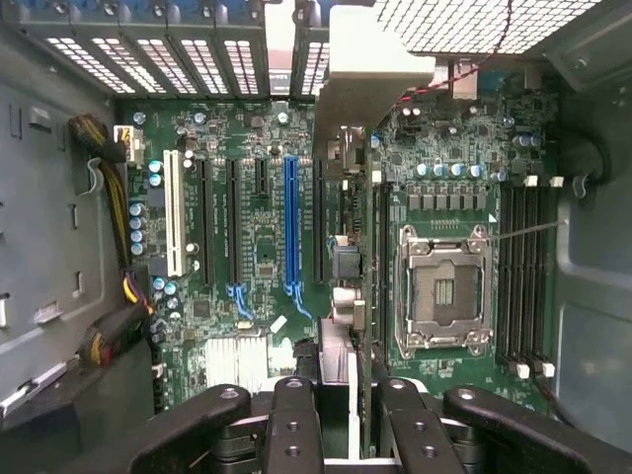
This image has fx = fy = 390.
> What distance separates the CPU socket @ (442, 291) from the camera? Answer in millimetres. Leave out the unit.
296
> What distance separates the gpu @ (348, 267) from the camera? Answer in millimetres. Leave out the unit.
131
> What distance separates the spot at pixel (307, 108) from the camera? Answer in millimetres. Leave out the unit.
281
